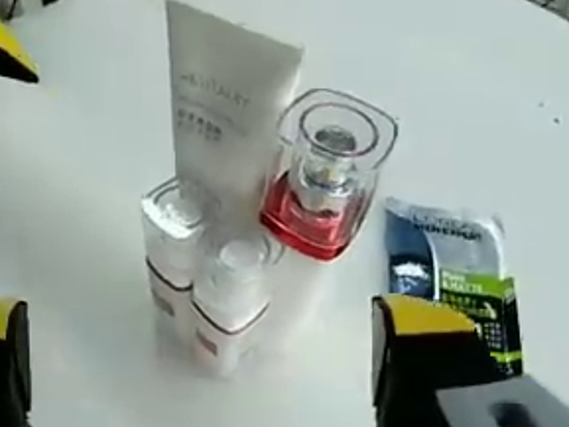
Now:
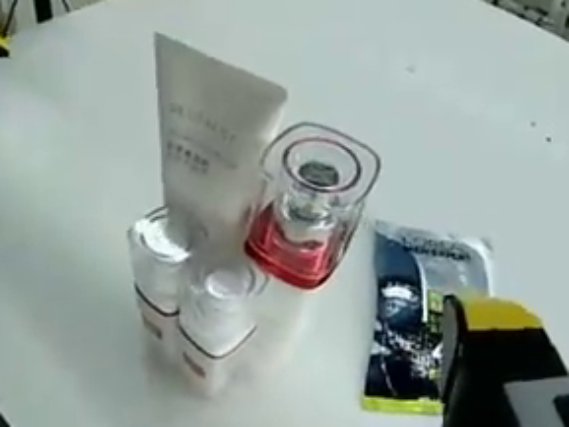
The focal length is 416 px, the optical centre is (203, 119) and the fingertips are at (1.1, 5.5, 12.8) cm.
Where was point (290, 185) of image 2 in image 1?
[307, 150]
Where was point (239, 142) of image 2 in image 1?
[253, 107]
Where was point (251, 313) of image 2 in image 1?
[266, 285]
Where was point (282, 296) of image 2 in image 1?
[298, 266]
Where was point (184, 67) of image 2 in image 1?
[195, 34]
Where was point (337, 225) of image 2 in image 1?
[354, 192]
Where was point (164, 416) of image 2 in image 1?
[175, 396]
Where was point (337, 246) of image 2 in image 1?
[354, 215]
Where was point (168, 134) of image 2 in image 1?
[179, 102]
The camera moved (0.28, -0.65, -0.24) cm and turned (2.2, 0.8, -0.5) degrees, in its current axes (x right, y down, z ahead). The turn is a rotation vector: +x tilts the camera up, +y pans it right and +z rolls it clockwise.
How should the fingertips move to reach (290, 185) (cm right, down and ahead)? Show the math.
Same point in image 1: (307, 150)
Lens distortion: too large to triangulate
Estimated depth: about 13.5 cm
Right of the camera = (x - centre x) * depth / focal length = (290 - 203) * 13.5 / 416 = 2.8 cm
Down from the camera = (y - centre y) * depth / focal length = (185 - 119) * 13.5 / 416 = 2.1 cm
From the fingertips = (right, down, depth) - fingertips = (2.8, 2.1, 13.5) - (1.1, 5.5, 12.8) = (1.7, -3.4, 0.7) cm
Between the fingers? no
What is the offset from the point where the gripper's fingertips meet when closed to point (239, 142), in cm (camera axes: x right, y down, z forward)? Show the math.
Same point in image 1: (253, 107)
Lens distortion: small
Corrected for the turn = (253, 107) rotated by (-2.2, -0.8, 0.5) degrees = (247, 123)
Parallax in y = 123 - 142 = -19 px
Pixels from centre = 123 - 119 = 4 px
Depth = (focal length * move down - pixels from centre * move ahead) / parallax = (416 * (-0.65) - 4 * (-0.24)) / (-19) = (-270.4 - (-0.96)) / (-19) = -269.44 / (-19) = 14.2 cm
Right of the camera = (x - centre x) * depth / focal length = (239 - 203) * 14.2 / 416 = 1.2 cm
Down from the camera = (y - centre y) * depth / focal length = (142 - 119) * 14.2 / 416 = 0.8 cm
From the fingertips = (right, down, depth) - fingertips = (1.2, 0.8, 14.2) - (1.1, 5.5, 12.8) = (0.1, -4.7, 1.4) cm
Between the fingers? no
